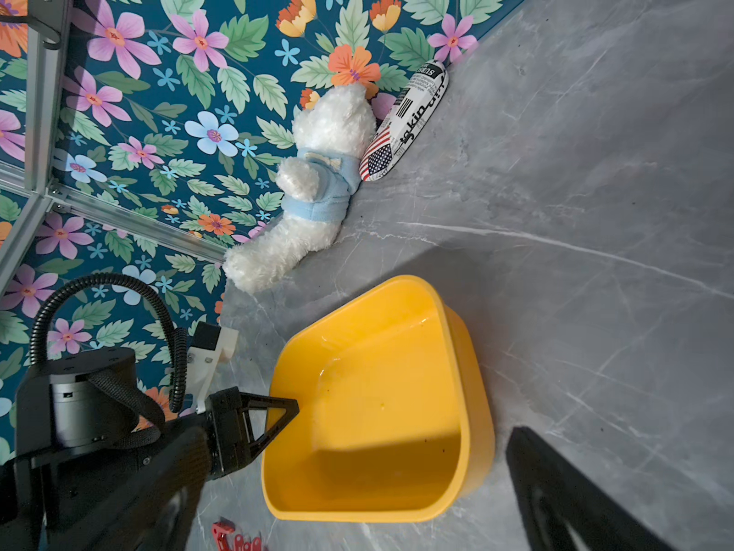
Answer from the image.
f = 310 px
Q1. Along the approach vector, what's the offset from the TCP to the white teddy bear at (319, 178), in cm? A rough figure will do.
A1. 33 cm

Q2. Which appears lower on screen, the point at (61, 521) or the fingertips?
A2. the point at (61, 521)

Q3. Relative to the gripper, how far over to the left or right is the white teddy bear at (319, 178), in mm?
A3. 40 mm left

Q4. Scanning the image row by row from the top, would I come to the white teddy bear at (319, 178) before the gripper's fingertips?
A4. yes

